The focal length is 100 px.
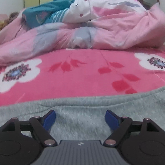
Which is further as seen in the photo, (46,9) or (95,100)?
(46,9)

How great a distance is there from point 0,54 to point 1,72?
0.095 m

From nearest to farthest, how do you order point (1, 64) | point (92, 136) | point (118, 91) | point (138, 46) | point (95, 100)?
point (92, 136) < point (95, 100) < point (118, 91) < point (1, 64) < point (138, 46)

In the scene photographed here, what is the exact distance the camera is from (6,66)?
1.324ft

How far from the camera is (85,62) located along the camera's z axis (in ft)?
1.208

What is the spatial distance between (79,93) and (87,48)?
35.9cm

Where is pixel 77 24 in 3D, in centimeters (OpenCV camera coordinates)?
(-3.4, -38.8, 60.8)

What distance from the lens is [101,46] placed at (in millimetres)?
483

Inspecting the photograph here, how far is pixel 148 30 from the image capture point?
394 millimetres

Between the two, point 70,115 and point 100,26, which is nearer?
point 70,115

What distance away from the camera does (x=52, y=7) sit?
55.3 cm

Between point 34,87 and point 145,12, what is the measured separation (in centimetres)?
78.3

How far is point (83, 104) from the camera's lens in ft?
0.485

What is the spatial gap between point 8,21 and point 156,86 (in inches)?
42.59

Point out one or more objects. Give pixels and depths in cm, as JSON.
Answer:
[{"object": "pink quilt", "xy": [107, 34], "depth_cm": 50.1}, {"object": "grey garment", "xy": [79, 104], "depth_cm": 14.8}]

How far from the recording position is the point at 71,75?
11.64 inches

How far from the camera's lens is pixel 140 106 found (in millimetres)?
150

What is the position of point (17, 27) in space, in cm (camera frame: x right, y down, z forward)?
(-47.1, -41.5, 56.5)
